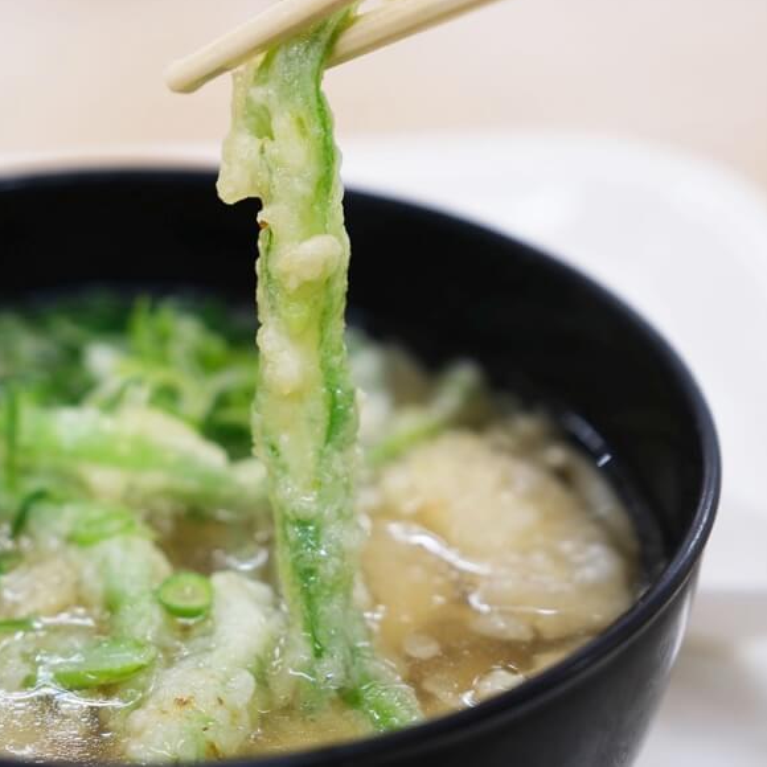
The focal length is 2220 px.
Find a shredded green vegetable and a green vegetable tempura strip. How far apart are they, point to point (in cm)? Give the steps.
Shredded green vegetable: pixel (103, 664), depth ≈ 29.9 cm
Green vegetable tempura strip: pixel (308, 364), depth ≈ 28.1 cm
Offset across the image ≈ 4.9 cm
Depth offset = 29.9 - 28.1 = 1.8 cm
Total distance = √(offset across the image² + depth offset²) = √(4.9² + 1.8²) = 5.2 cm
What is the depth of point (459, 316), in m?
0.381
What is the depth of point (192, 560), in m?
0.329
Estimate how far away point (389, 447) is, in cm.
35.1
